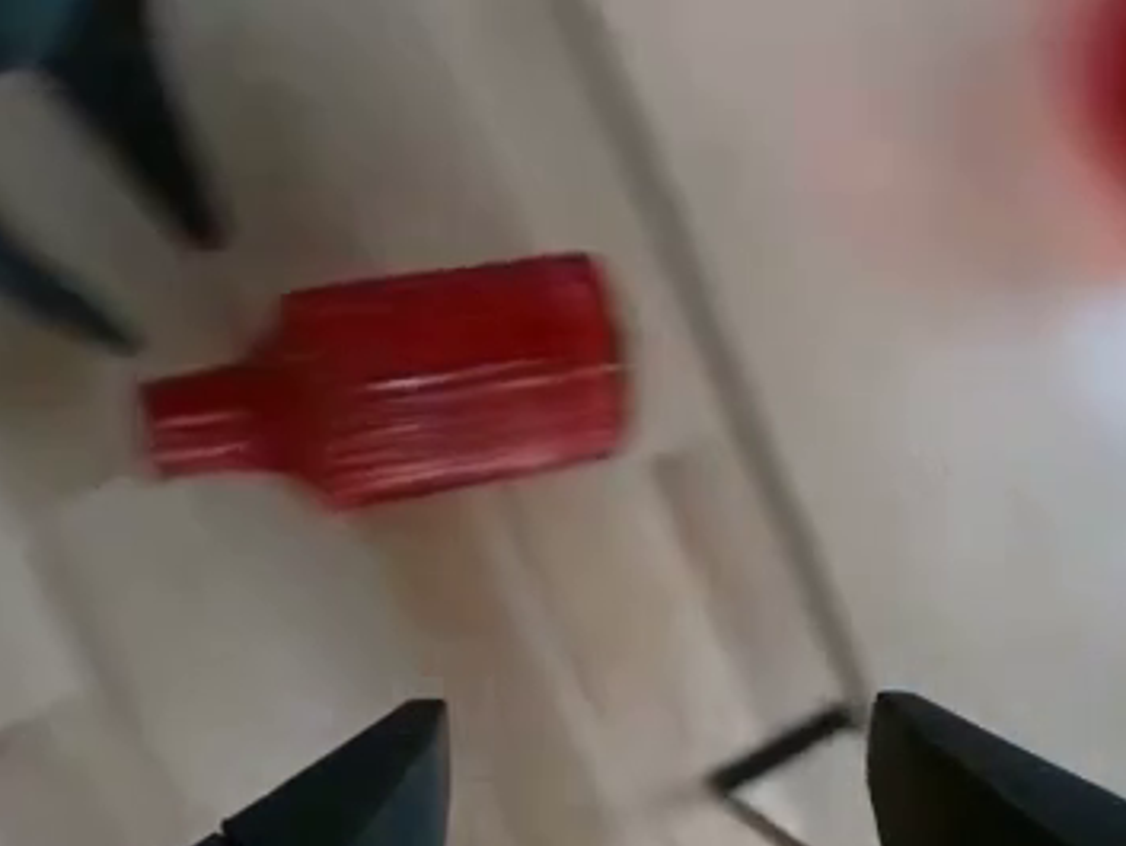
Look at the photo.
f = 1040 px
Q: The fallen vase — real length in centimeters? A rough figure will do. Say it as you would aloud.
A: Thirteen centimetres.
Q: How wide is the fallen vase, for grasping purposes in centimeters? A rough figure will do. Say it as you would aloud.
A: Six centimetres.
